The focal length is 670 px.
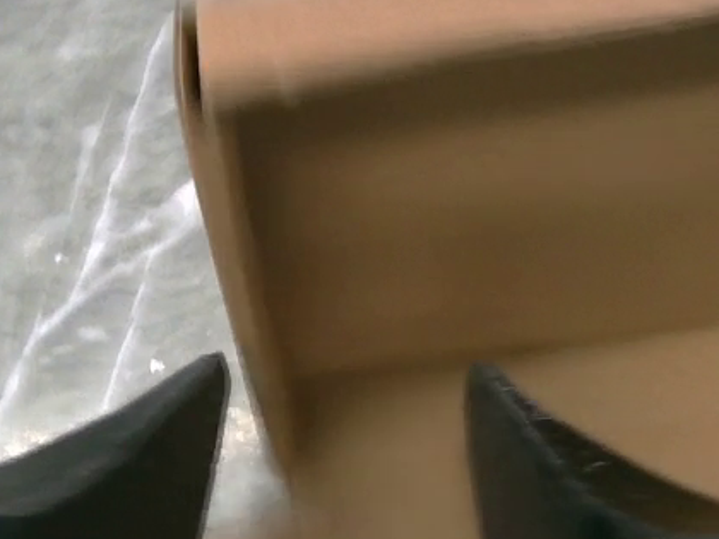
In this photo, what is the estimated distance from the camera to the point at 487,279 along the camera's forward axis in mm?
164

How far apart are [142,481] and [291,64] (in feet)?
0.22

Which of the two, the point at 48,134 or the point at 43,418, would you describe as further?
the point at 48,134

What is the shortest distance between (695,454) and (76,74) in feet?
0.81

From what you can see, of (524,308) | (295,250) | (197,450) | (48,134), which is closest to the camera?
(197,450)

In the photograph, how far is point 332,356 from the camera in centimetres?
18.1

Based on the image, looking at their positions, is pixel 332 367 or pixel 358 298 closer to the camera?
pixel 358 298

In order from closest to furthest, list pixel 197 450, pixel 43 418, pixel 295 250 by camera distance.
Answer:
pixel 197 450 < pixel 295 250 < pixel 43 418

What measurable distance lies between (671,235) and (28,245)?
0.648 feet

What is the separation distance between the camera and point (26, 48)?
0.825ft

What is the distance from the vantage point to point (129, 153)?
0.24 m

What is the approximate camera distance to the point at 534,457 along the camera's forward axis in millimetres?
89

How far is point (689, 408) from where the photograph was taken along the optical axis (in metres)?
0.20

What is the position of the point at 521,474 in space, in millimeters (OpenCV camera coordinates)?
(22, 28, 90)

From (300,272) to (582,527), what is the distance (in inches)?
3.77

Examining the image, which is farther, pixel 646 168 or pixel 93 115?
pixel 93 115

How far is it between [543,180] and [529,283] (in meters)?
0.03

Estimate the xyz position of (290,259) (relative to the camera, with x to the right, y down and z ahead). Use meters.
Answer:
(-0.015, -0.002, 0.145)

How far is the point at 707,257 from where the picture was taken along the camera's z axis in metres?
0.18

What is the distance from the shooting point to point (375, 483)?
0.19m

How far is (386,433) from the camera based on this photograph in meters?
0.19

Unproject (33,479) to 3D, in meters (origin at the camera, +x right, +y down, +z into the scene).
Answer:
(-0.039, 0.025, 0.080)

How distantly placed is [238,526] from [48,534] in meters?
0.13
